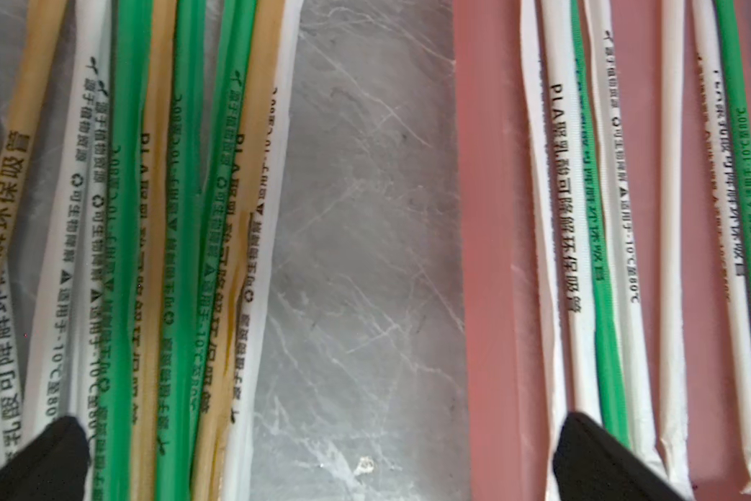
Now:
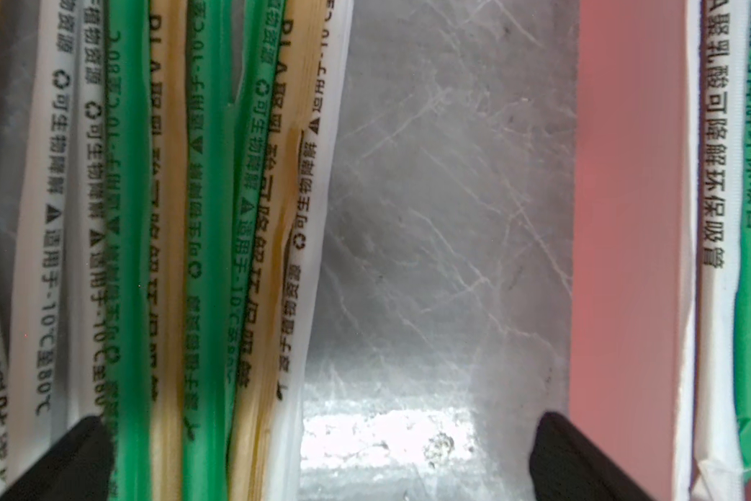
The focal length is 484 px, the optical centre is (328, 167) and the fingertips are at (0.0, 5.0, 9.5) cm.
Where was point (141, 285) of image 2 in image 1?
[128, 330]
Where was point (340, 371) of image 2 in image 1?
[283, 402]
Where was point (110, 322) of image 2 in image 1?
[103, 360]
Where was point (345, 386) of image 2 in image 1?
[287, 415]
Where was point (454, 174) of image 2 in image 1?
[369, 244]
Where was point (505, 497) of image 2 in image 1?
out of view
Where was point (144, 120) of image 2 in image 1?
[134, 207]
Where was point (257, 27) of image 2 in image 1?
[218, 140]
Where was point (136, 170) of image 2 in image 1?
[127, 244]
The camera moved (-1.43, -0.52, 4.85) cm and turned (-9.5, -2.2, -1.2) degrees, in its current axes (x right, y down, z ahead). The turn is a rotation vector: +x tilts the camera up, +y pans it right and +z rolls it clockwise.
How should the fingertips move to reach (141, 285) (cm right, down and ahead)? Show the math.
In image 1: (128, 330)
Lens distortion: small, but non-square pixels can throw off triangulation
Estimated depth ≈ 12.0 cm
Right of the camera ≈ -4.6 cm
Down from the camera ≈ 2.7 cm
Offset = (right, down, depth) − fingertips = (-4.6, 2.7, 12.0) − (0.0, 5.0, 9.5) = (-4.6, -2.3, 2.5) cm
Between the fingers? no
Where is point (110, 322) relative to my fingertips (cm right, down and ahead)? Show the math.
In image 1: (103, 360)
Lens distortion: small, but non-square pixels can throw off triangulation
Estimated depth ≈ 11.7 cm
Right of the camera ≈ -5.3 cm
Down from the camera ≈ 3.5 cm
Offset = (right, down, depth) − fingertips = (-5.3, 3.5, 11.7) − (0.0, 5.0, 9.5) = (-5.3, -1.5, 2.2) cm
Between the fingers? no
